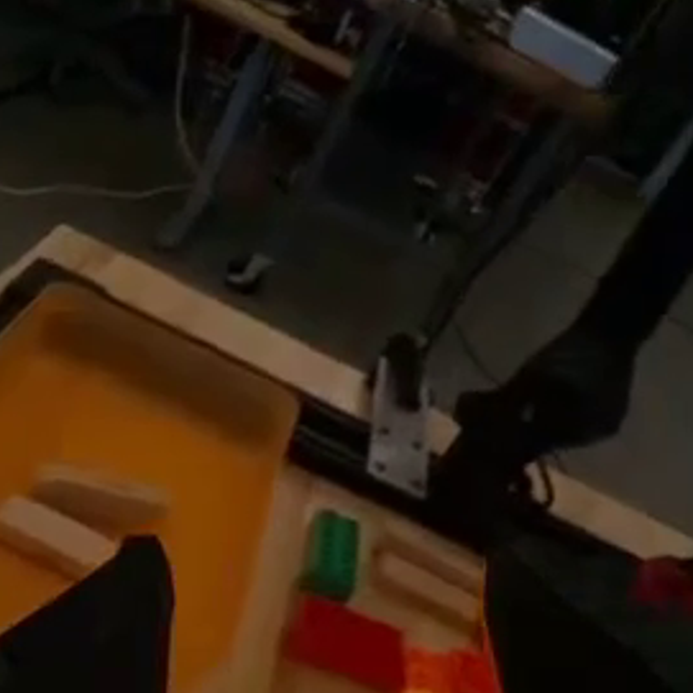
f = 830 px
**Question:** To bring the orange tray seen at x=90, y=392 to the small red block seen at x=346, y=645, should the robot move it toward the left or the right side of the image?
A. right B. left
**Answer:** A. right

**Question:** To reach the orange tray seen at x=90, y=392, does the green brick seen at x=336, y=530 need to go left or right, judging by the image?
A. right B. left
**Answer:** B. left

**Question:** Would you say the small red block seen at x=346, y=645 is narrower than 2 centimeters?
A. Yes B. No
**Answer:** B. No

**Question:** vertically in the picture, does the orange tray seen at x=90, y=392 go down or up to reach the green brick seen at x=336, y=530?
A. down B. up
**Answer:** A. down

